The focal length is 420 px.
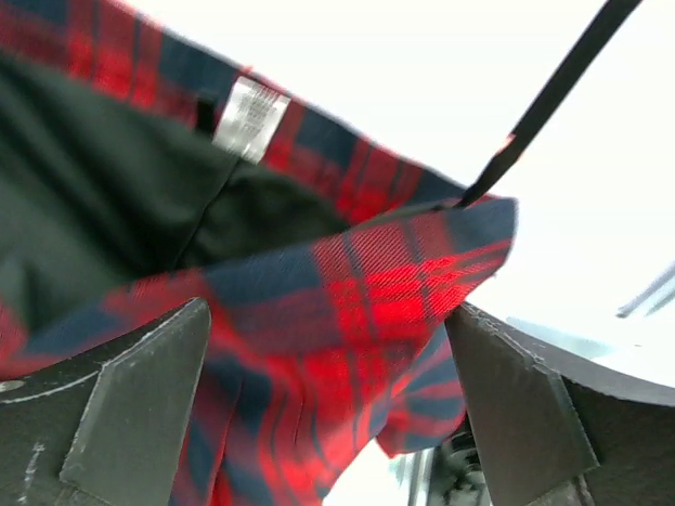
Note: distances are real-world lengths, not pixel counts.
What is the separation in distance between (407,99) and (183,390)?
49.2cm

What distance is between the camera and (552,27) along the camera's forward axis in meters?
0.446

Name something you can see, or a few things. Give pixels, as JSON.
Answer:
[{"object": "red plaid skirt", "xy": [357, 287]}]

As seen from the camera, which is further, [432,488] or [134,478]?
[432,488]

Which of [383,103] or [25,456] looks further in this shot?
[383,103]

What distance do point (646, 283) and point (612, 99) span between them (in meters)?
0.314

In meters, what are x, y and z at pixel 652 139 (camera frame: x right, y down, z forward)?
(0.373, -0.134, 0.496)

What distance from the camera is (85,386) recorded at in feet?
0.249

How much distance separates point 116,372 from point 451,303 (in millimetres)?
98

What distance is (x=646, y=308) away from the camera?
651 mm

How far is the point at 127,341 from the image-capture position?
103 millimetres

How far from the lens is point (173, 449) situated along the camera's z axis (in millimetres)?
114

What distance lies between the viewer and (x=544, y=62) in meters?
0.470

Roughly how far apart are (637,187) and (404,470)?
0.460m

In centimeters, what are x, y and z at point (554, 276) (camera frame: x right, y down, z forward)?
(34.6, 3.8, 67.0)

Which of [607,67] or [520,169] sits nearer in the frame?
[607,67]

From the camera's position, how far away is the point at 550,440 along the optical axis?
0.260ft

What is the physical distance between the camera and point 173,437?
0.373ft
